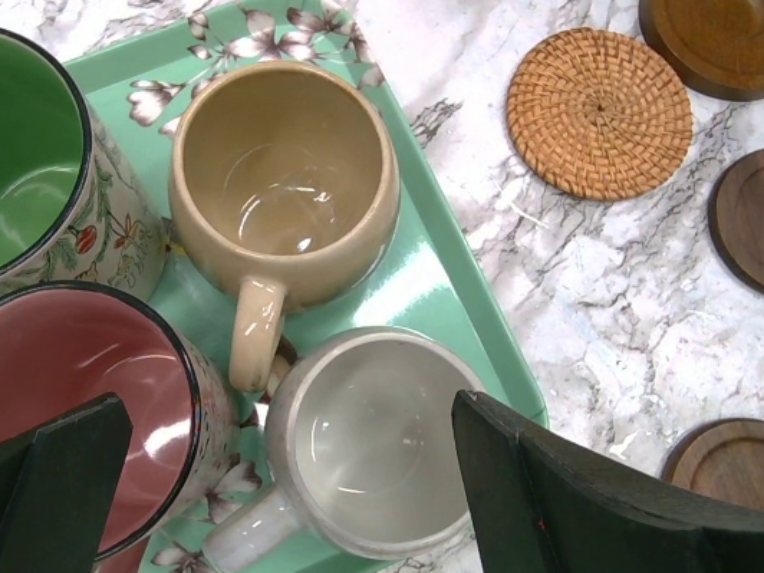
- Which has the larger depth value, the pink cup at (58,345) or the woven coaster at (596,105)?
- The woven coaster.
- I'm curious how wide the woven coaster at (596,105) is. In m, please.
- 0.107 m.
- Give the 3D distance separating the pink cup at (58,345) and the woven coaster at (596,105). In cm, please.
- 31.1 cm.
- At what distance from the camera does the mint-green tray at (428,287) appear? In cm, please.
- 30.1 cm.
